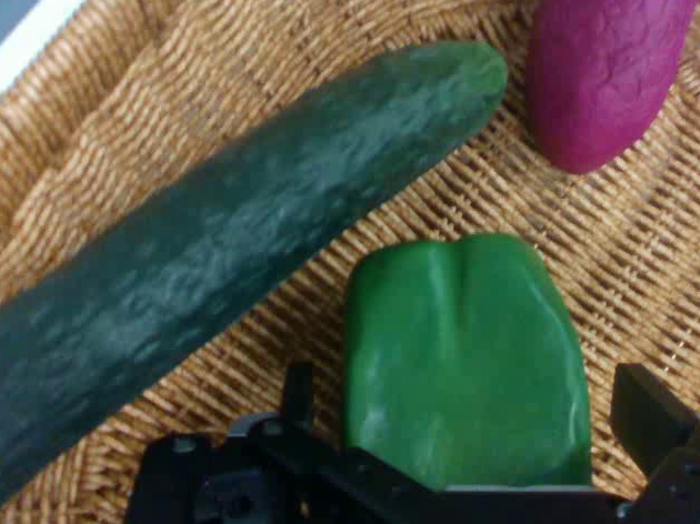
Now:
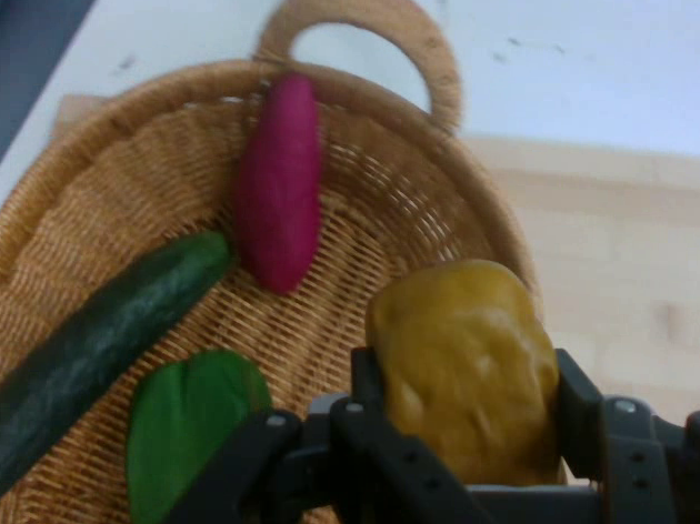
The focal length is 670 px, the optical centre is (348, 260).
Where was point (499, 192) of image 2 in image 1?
out of view
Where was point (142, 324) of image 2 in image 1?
[389, 162]
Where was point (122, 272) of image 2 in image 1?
[350, 71]
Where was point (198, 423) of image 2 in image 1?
[491, 356]
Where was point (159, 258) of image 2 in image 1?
[418, 58]
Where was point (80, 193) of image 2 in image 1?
out of view
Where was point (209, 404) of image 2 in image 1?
[513, 325]
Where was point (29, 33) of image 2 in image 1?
out of view
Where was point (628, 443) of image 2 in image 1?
on the gripper
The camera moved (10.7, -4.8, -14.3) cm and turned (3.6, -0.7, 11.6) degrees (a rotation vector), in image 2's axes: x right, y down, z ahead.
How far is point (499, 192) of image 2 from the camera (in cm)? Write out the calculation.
Same point in image 1: out of view, so can't triangulate
Depth: about 33.3 cm
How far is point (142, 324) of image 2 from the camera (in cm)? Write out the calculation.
Same point in image 1: (389, 162)
Lens distortion: small
Corrected for the turn = (389, 162) rotated by (-3.6, 0.7, -11.6) degrees = (381, 197)
Disparity in x = 381 - 142 = 239 px
Pixels from centre = 381 - 348 = 33 px
Depth = (focal length * move right - pixels from centre * move ahead) / disparity = (670 * 10.7 - 33 * (-14.3)) / 239 = (7169 - (-471.9)) / 239 = 7640.9 / 239 = 32.0 cm
